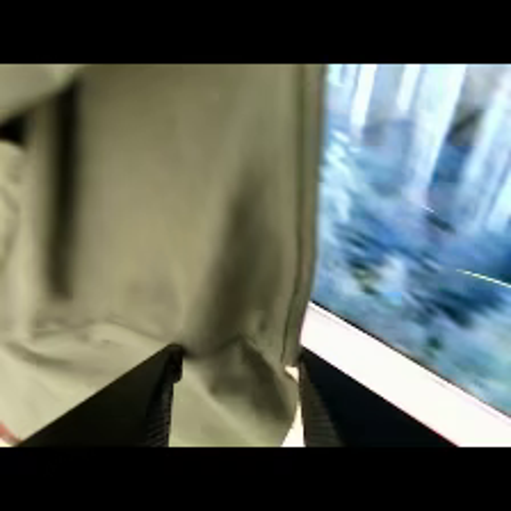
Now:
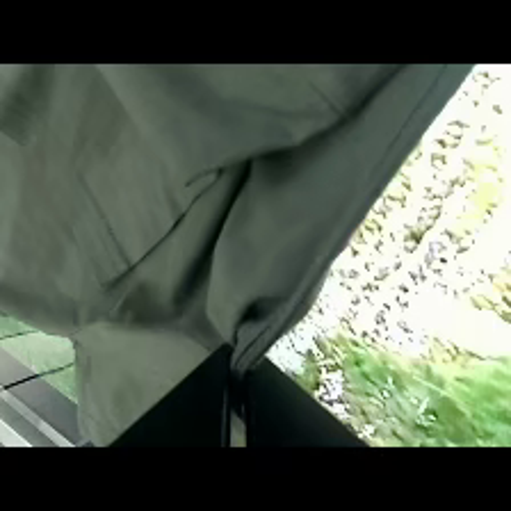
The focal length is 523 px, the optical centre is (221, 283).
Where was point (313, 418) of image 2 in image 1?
on the gripper
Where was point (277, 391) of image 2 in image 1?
on the gripper
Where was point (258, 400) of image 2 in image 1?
on the gripper
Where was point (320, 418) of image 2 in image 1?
on the gripper
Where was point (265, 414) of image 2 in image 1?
on the gripper
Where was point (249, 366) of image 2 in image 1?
on the gripper
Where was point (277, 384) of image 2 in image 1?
on the gripper
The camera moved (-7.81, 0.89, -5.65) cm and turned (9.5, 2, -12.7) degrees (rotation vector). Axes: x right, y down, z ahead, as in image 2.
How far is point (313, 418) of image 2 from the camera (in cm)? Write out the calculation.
In image 1: it moves with the camera, so can't triangulate
Estimated depth: about 11.4 cm
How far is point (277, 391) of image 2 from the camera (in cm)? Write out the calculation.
In image 1: it moves with the camera, so can't triangulate
Estimated depth: about 12.8 cm
